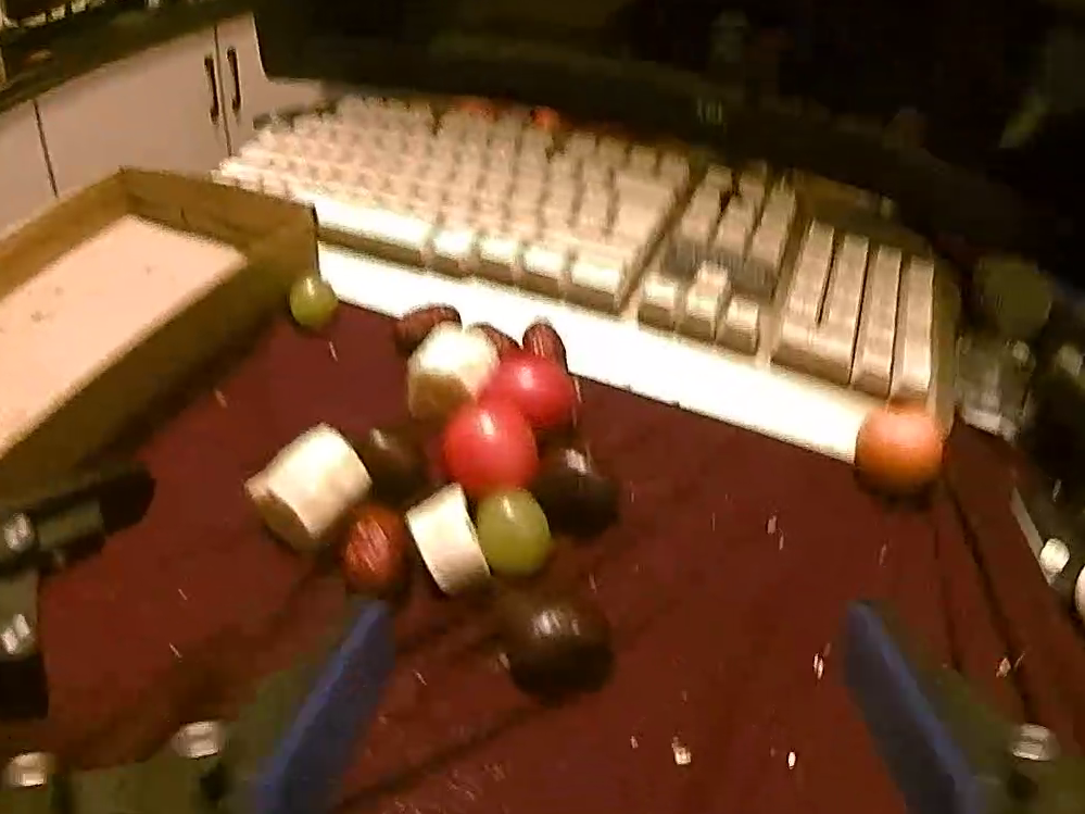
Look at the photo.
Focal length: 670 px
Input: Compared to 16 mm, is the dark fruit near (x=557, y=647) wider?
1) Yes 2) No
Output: 1
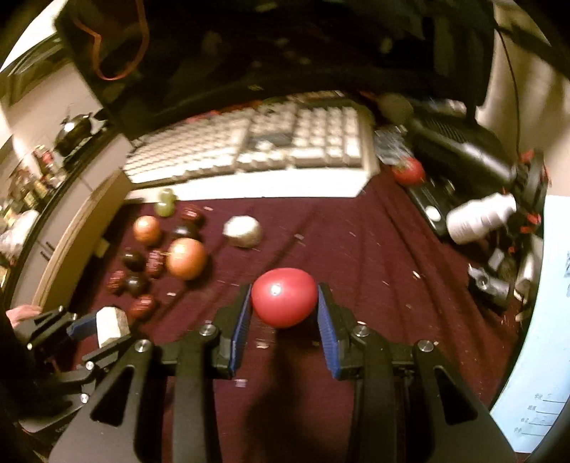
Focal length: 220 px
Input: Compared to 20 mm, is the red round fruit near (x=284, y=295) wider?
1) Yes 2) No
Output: 1
